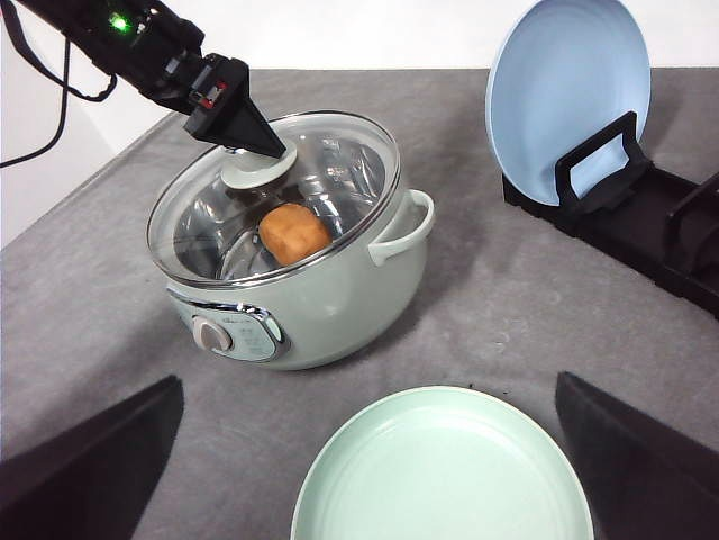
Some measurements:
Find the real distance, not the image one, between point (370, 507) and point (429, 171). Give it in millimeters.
approximately 413 millimetres
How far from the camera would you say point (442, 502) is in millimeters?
approximately 367 millimetres
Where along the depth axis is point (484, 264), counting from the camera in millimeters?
approximately 517 millimetres
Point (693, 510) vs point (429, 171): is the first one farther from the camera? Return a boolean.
false
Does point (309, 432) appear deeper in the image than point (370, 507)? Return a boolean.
true
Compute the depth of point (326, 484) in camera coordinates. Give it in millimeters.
approximately 388 millimetres
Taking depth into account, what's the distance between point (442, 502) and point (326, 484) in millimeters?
approximately 88 millimetres
